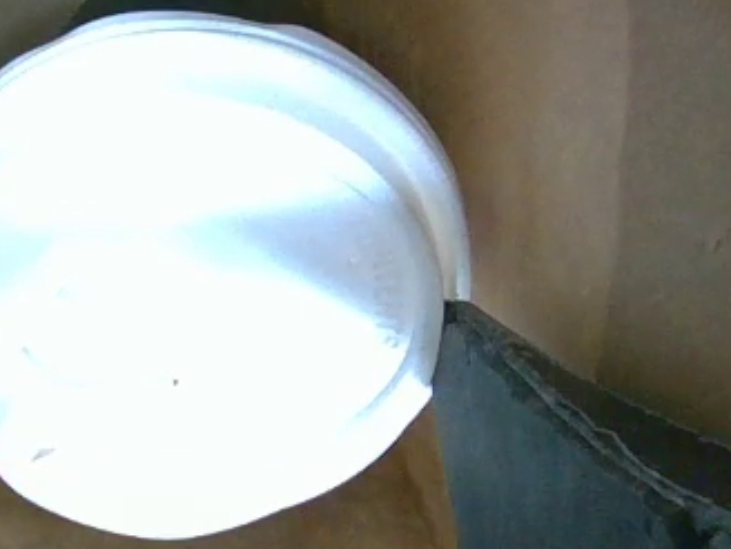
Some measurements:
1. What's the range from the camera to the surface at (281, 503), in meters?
0.160
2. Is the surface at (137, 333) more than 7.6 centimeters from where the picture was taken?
yes
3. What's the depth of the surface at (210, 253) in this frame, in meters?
0.138
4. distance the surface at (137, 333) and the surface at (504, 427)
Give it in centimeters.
5.7
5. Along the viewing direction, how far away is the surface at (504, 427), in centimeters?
11.5
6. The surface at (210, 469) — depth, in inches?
6.1
